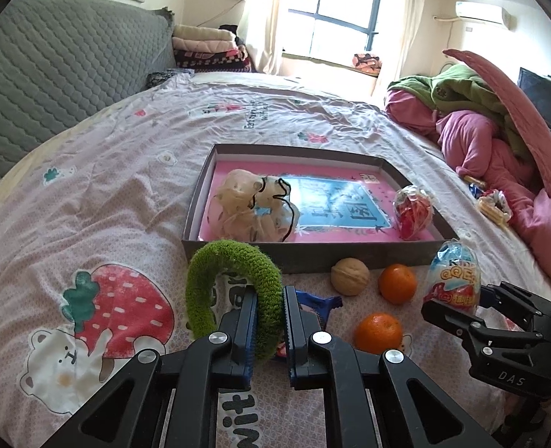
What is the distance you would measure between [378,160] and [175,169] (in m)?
0.348

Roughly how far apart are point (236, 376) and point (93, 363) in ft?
0.463

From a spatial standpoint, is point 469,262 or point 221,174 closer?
point 469,262

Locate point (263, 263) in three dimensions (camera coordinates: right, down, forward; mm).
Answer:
(-6, 21, 120)

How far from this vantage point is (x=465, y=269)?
0.432 ft

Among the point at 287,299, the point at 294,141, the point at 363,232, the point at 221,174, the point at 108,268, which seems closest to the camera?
the point at 287,299

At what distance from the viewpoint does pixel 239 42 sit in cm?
166.5

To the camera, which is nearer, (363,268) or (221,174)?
(363,268)

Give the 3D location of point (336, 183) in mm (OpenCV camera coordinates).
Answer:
(92, -63, 345)

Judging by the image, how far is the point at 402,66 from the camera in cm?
216.4

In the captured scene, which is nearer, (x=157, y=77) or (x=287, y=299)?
(x=287, y=299)

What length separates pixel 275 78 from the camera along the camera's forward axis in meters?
1.349

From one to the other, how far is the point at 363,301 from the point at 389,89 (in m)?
1.184

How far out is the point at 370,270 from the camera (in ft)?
0.716

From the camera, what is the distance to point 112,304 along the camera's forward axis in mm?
146

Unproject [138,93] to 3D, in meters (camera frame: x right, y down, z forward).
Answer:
(-0.588, -0.570, 0.768)

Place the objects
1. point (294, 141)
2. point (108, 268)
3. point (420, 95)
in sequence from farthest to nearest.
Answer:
1. point (420, 95)
2. point (294, 141)
3. point (108, 268)

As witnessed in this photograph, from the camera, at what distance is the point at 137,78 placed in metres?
0.880

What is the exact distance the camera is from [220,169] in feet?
1.100

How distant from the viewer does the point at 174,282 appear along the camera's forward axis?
6.93 inches

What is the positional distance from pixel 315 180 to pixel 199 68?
178.8cm

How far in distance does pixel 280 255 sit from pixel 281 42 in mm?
2834

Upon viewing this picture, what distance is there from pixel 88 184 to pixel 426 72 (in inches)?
149.00
